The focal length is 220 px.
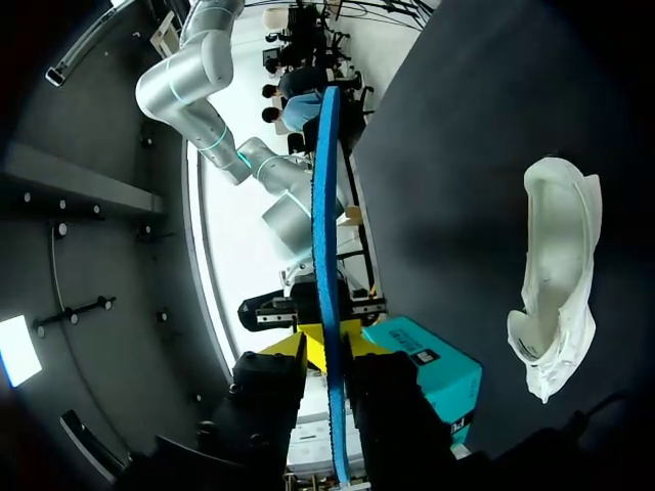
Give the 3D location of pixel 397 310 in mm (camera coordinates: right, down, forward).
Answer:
(264, 220, 746)

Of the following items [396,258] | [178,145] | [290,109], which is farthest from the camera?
[178,145]

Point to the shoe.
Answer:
[558,297]

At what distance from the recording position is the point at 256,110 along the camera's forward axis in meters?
2.951

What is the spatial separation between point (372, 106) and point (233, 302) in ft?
10.847

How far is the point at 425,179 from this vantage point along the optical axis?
0.435 m

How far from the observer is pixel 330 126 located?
77 mm

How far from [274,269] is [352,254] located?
1.148 meters

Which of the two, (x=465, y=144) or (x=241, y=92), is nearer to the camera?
(x=465, y=144)

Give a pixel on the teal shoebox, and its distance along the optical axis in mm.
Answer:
(430, 358), 402 mm

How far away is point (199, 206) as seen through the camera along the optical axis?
2748mm

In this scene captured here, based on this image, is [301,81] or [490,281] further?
[301,81]

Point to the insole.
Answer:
(325, 257)

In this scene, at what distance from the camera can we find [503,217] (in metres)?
0.244

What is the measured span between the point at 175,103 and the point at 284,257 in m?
0.358

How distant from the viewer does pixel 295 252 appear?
0.360 m

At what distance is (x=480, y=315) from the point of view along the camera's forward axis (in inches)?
12.63

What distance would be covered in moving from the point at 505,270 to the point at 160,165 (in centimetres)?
389.8

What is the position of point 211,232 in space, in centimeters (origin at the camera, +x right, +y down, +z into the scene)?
(-175.9, -27.8, 299.7)

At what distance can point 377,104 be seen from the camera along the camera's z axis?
6.282 ft
